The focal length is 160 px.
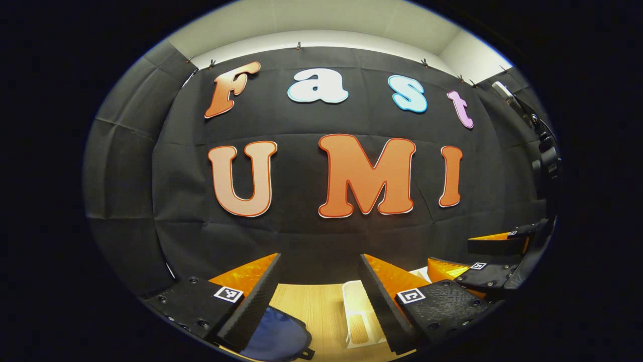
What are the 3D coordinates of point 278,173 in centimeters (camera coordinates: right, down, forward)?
(-15.2, -4.6, 55.9)

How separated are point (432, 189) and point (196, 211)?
102.5 centimetres

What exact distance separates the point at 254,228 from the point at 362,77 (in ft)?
2.858

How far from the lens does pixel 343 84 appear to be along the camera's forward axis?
1.811 feet

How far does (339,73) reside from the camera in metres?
0.552

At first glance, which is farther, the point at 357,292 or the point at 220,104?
the point at 220,104

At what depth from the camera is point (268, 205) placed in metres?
0.565

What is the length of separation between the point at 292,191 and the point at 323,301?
1.742 feet

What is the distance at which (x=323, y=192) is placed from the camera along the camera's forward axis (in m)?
0.559

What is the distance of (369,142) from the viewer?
0.555m

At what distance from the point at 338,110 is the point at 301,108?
0.143m

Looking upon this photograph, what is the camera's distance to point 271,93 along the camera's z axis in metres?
0.548

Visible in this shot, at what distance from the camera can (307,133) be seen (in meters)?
0.553

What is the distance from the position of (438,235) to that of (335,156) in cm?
63.2

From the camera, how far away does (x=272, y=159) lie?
1.823 feet

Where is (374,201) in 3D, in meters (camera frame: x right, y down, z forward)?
(0.195, 0.067, 0.555)

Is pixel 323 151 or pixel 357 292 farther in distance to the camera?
pixel 323 151

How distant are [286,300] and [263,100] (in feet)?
3.119

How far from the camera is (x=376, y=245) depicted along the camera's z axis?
1.923 feet

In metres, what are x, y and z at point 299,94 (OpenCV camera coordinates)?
(-0.084, -0.414, 0.548)

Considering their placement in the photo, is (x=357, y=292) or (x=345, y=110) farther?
(x=345, y=110)
